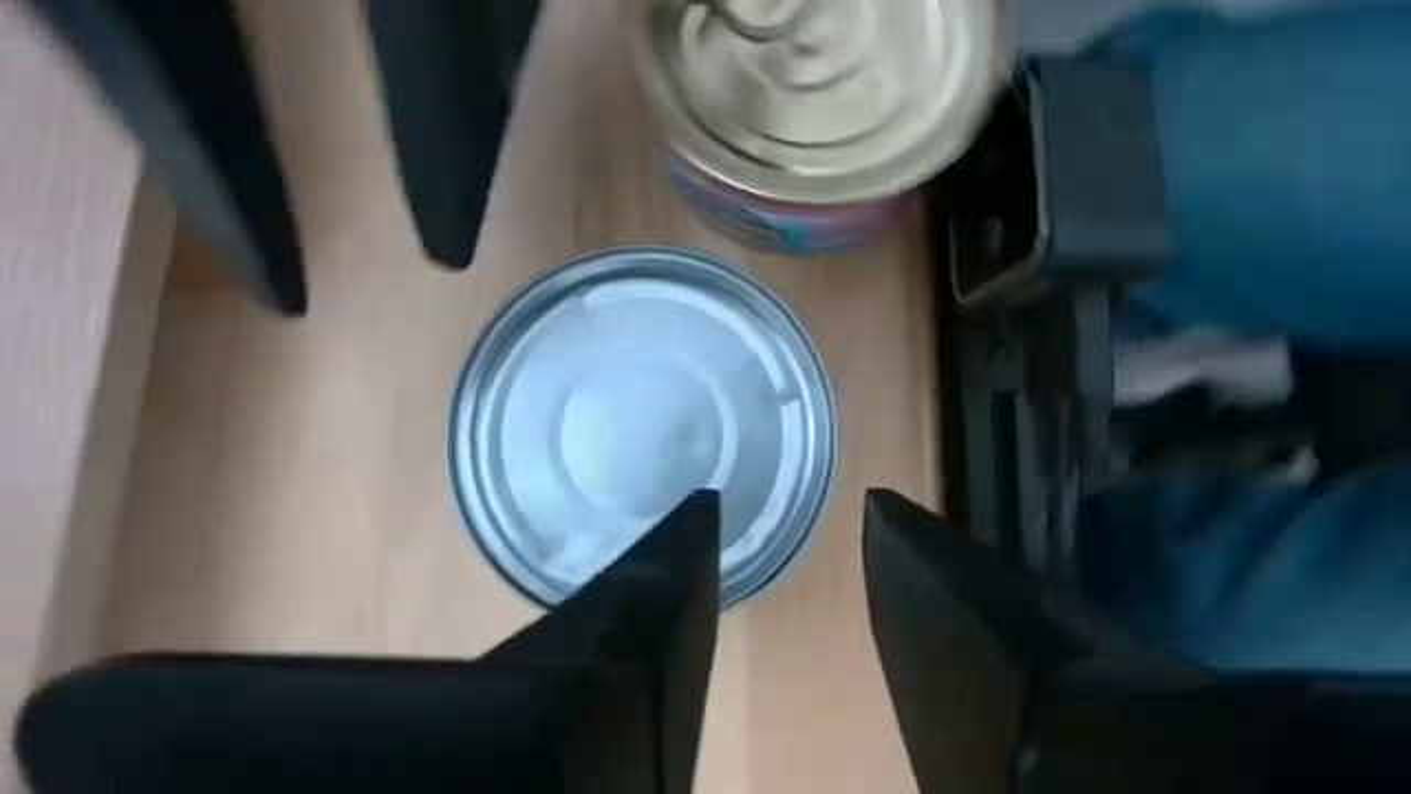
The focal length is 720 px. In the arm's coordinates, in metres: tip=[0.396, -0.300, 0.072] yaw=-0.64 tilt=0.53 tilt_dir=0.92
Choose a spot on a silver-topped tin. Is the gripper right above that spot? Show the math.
Silver-topped tin: pixel (642, 426)
Going straight down, the gripper lands at: (762, 530)
Error right in the image ≈ -0.024 m
Error up in the image ≈ 0.020 m
Image right, in the arm's axes = (cos(yaw), sin(yaw)) = (cos(-0.64), sin(-0.64)) = (0.802, -0.597)
Image up, in the arm's axes = (-sin(yaw), cos(yaw)) = (0.597, 0.802)
Move = error right × image right + error up × image up = -0.024 × (0.802, -0.597) + 0.020 × (0.597, 0.802) = (-0.007, 0.030) m
New position = tip + move = (0.396, -0.300) + (-0.007, 0.030) = (0.389, -0.270) m
Length of the move = √((-0.007)² + 0.030²) = 0.031 m
Lined up (within 0.02 m)? 0.031 ≥ 0.02, so no
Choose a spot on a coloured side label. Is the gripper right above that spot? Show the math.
Coloured side label: pixel (803, 228)
Going straight down, the gripper lands at: (762, 530)
Error right in the image ≈ 0.012 m
Error up in the image ≈ 0.069 m
Image right, in the arm's axes = (cos(yaw), sin(yaw)) = (cos(-0.64), sin(-0.64)) = (0.802, -0.597)
Image up, in the arm's axes = (-sin(yaw), cos(yaw)) = (0.597, 0.802)
Move = error right × image right + error up × image up = 0.012 × (0.802, -0.597) + 0.069 × (0.597, 0.802) = (0.051, 0.048) m
New position = tip + move = (0.396, -0.300) + (0.051, 0.048) = (0.447, -0.252) m
Length of the move = √(0.051² + 0.048²) = 0.070 m
Lined up (within 0.02 m)? 0.070 ≥ 0.02, so no
